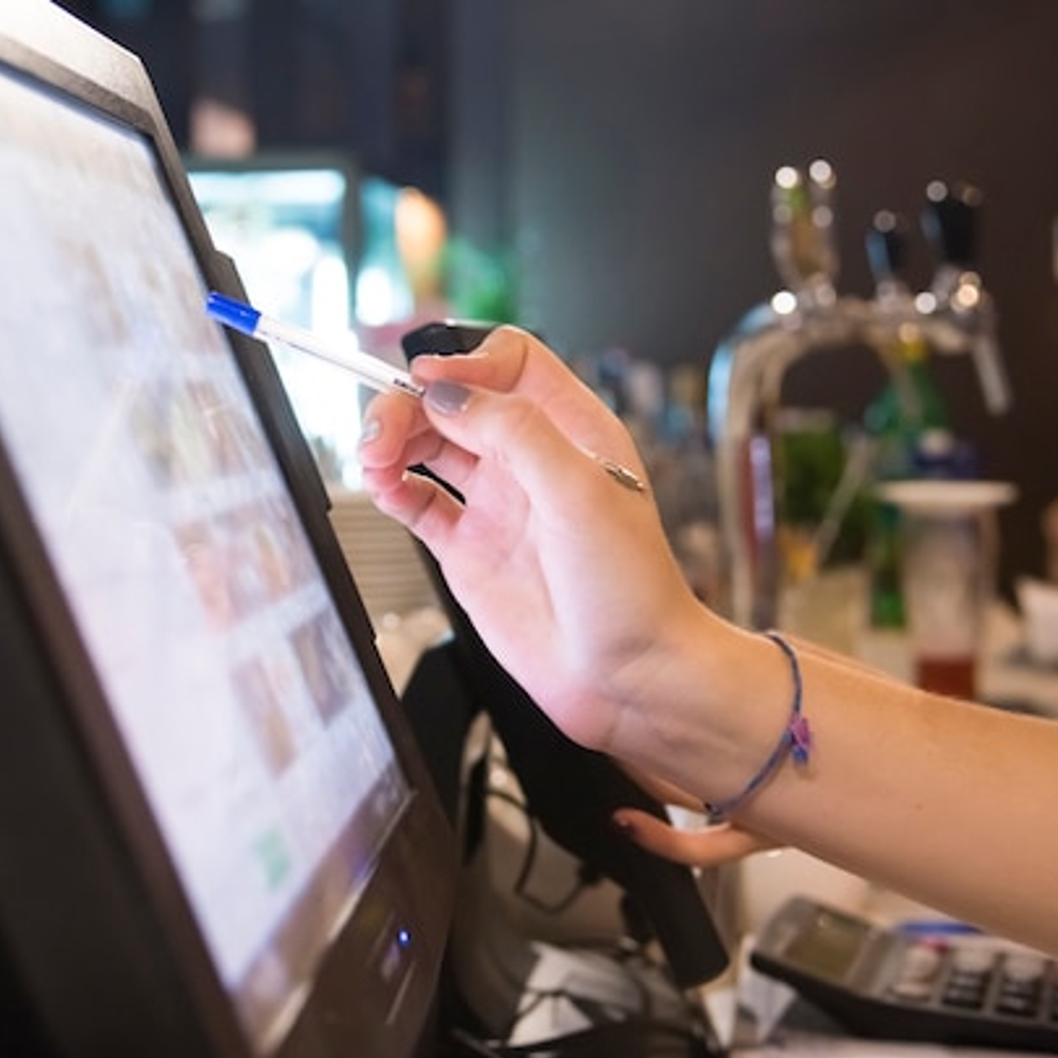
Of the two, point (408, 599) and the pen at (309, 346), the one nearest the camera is the pen at (309, 346).
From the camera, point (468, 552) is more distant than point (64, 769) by 15.1 inches.
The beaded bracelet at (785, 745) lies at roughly 42.3 inches from the camera.
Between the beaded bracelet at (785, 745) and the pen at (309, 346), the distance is 9.6 inches.
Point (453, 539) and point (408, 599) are 21.2 inches apart.
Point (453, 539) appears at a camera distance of 43.5 inches.
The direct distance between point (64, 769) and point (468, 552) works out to 15.9 inches.
